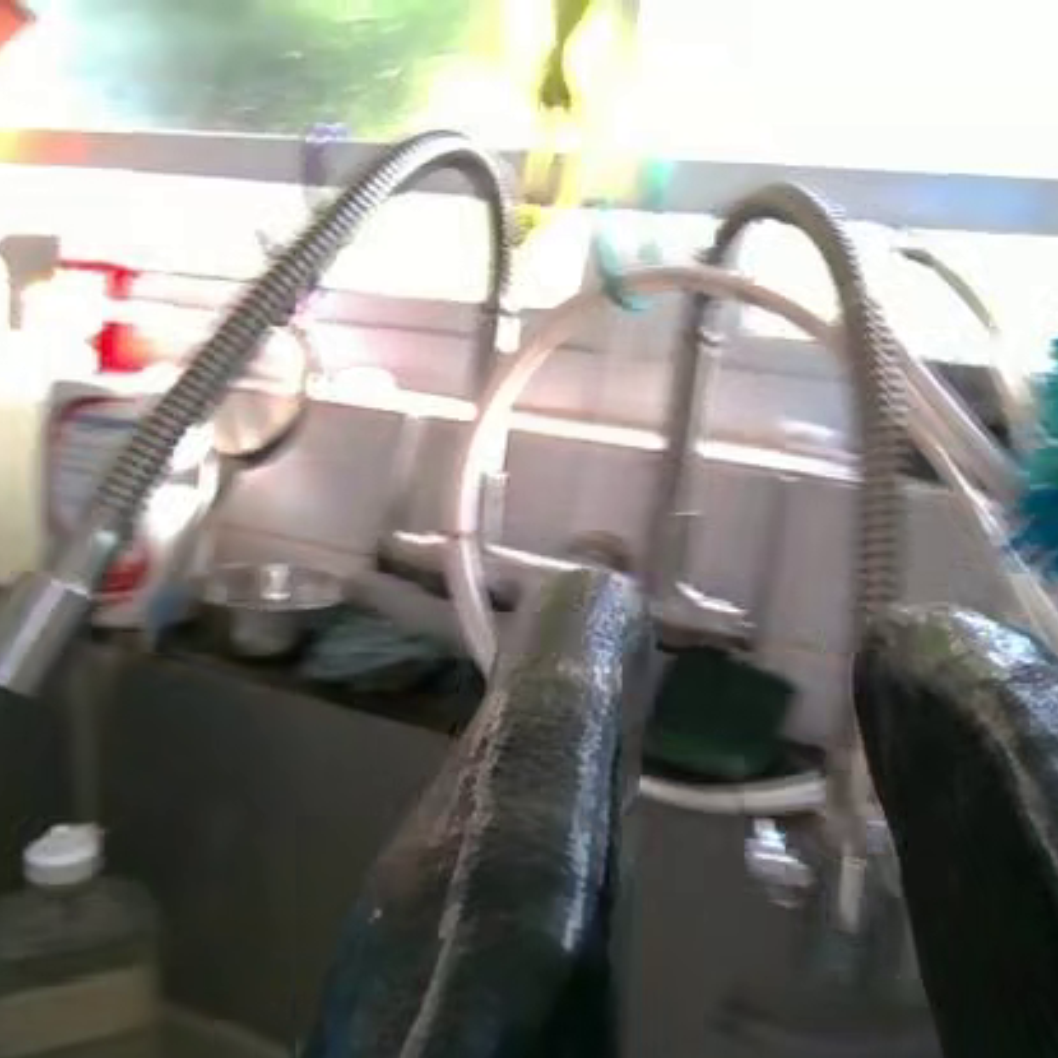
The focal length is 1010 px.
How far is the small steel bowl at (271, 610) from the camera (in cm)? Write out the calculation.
Physical span ≈ 6.6 cm
Endpoints: (207, 610), (330, 610)
Span in the image = 330 − 207 = 123 px
Distance from the camera = focal length × physical span / span in the image = 1010 × 6.6 / 123 = 54.2 cm
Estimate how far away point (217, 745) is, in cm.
52.6
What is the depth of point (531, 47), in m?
0.474
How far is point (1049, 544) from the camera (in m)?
0.280
